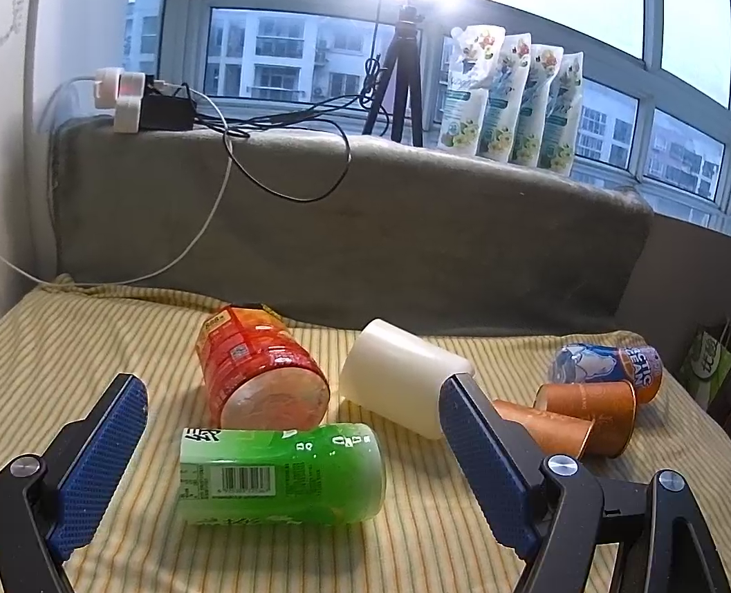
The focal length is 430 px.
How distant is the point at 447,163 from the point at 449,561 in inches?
15.81

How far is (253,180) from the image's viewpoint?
42.9 centimetres

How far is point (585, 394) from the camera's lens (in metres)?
0.318

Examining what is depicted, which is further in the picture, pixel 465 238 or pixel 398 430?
pixel 465 238

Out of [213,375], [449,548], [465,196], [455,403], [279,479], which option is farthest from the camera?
[465,196]

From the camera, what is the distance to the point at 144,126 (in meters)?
0.402

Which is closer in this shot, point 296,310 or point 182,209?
point 182,209

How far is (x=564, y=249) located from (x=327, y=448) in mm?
446

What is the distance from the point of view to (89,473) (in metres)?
0.070

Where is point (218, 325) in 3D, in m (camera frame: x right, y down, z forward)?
(-0.110, 0.023, 0.308)

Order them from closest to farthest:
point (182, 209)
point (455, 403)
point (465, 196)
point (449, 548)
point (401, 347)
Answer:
point (455, 403), point (449, 548), point (401, 347), point (182, 209), point (465, 196)

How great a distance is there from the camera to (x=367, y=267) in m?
0.496

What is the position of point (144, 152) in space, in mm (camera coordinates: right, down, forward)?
(-243, -160, 407)

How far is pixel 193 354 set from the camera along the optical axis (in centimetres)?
37.3

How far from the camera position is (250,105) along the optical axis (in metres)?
1.079

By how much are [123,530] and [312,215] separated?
0.362 metres

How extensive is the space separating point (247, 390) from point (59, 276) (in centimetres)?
36.1

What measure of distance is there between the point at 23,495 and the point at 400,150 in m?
0.469

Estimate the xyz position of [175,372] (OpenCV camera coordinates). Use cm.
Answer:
(-16.5, 6.9, 34.5)

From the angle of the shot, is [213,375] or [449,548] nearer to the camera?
[449,548]

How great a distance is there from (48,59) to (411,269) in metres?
0.547

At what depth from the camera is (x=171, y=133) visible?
16.11 inches

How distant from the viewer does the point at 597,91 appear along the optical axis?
1.205 m
